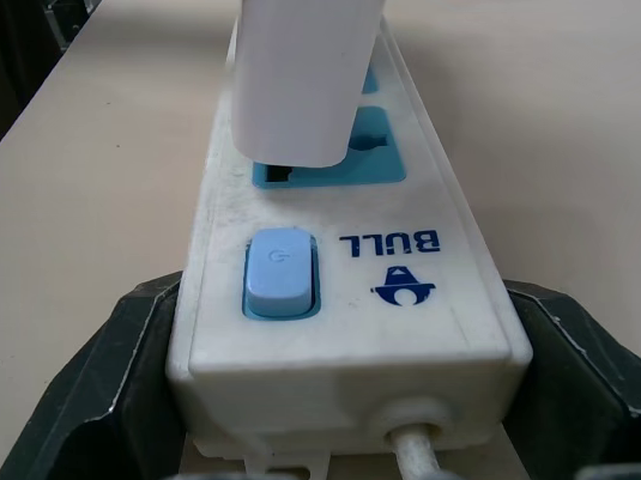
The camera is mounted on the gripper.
### Estimate the distance from the camera to the power strip at (346, 269). It may not be in the frame, in which case answer "can't see it".
Approx. 0.080 meters

### Give a pixel on a pale blue switch, and its distance along the optical axis in m. It may not be in the frame, in which case answer "can't see it".
(278, 274), 0.075 meters

### Determine the distance from point (301, 190) to the charger at (303, 52). It may not be in the frame, in which case answer "can't see it".
Approx. 0.027 meters

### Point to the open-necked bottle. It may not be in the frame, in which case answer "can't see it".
can't see it

